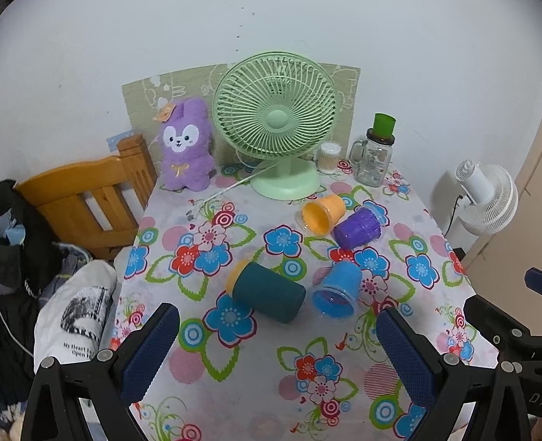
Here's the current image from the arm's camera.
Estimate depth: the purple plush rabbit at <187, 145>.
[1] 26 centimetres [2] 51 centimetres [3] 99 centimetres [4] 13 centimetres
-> [2] 51 centimetres
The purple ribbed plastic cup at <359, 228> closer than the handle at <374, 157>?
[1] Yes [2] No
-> [1] Yes
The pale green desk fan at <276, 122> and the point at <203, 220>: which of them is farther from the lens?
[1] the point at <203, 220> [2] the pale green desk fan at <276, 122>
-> [1] the point at <203, 220>
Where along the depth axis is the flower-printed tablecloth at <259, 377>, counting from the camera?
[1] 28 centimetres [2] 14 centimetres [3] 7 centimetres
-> [1] 28 centimetres
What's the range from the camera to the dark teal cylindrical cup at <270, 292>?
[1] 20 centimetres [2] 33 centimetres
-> [2] 33 centimetres
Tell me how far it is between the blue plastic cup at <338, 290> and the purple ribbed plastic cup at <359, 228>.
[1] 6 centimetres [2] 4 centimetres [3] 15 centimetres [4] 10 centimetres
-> [3] 15 centimetres
